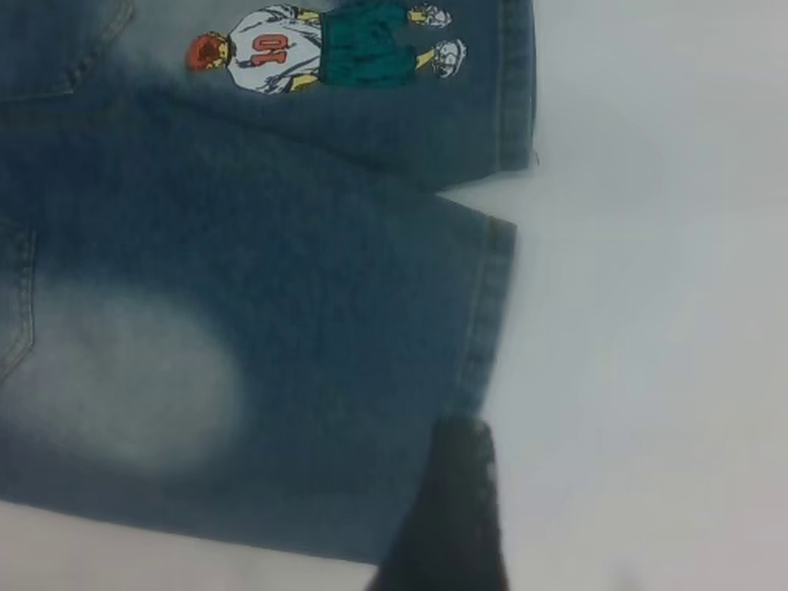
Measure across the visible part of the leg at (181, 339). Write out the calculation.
Real size ≈ 23.1 cm
Edges: (149, 526), (219, 119)
Apparent size = √((219 − 149)² + (526 − 119)²) = 413 px
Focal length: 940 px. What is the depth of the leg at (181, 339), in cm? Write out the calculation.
Distance = focal length × real size / apparent size = 940 × 23.1 / 413 = 52.6 cm
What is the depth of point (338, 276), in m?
0.520
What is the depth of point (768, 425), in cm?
46.1
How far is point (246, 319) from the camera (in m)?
0.520
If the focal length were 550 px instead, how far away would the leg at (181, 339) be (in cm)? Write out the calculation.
Distance = focal length × real size / apparent size = 550 × 23.1 / 413 = 30.8 cm
